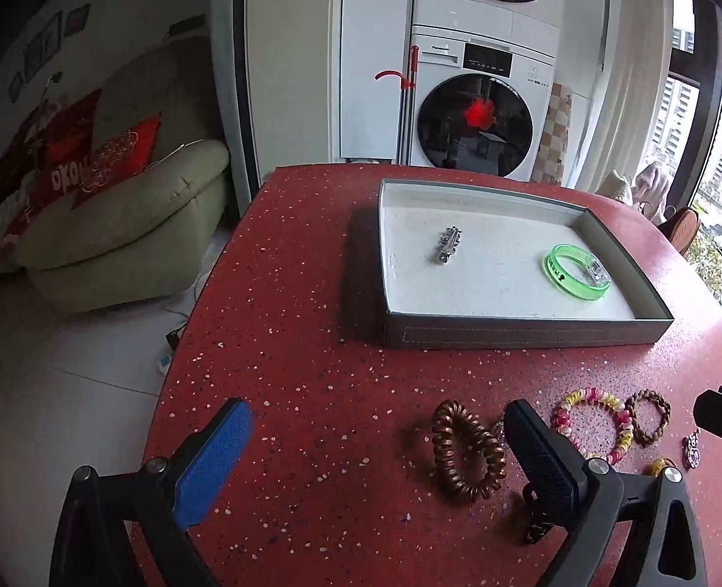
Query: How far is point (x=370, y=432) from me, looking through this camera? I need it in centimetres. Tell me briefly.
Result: I'd estimate 16.5 centimetres.
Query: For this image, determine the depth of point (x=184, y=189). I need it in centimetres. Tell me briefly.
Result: Close to 66.4 centimetres.
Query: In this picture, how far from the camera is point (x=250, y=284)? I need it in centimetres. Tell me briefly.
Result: It's roughly 26.3 centimetres from the lens.
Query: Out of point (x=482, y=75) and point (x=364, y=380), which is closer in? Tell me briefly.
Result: Point (x=364, y=380), it seems.
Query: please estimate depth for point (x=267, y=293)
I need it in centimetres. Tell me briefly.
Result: The depth is 25.4 centimetres.
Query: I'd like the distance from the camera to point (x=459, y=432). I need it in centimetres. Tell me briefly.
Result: That's 16.1 centimetres.
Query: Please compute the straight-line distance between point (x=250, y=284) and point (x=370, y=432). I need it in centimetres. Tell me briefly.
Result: Estimated: 16.9 centimetres.
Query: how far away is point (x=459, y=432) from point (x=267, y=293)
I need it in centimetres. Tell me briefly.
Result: 18.7 centimetres
